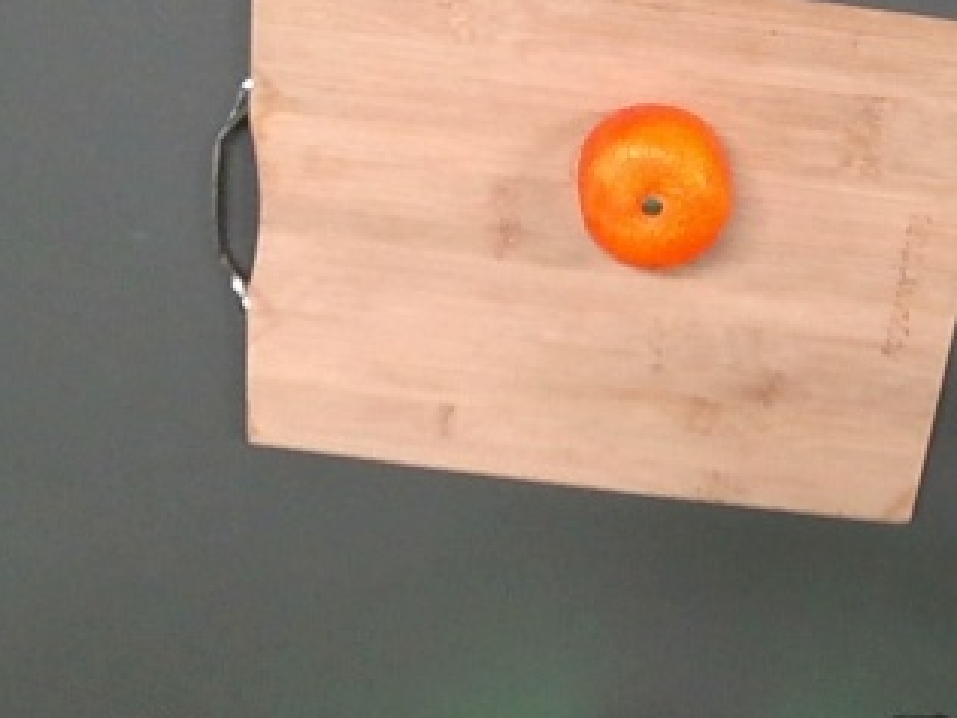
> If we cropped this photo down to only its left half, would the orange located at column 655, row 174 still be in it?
no
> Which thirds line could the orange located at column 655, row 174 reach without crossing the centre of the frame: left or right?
right
